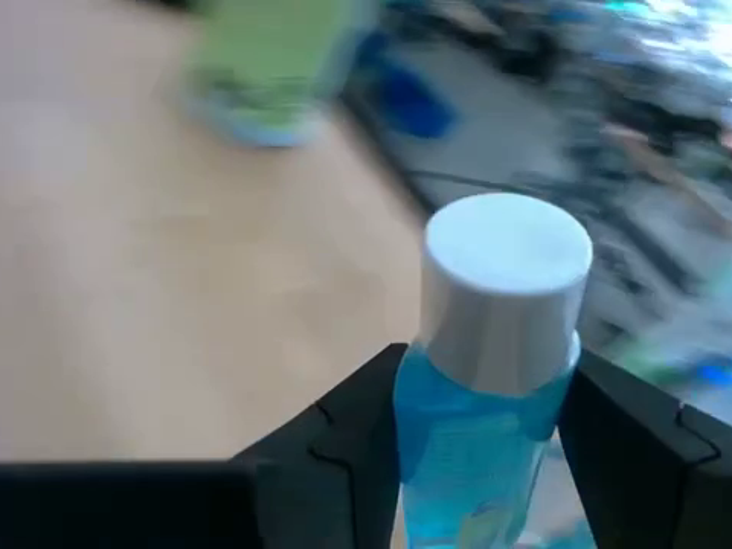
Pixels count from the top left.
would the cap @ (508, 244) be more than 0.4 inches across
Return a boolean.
true
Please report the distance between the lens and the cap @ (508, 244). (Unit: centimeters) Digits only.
6.9
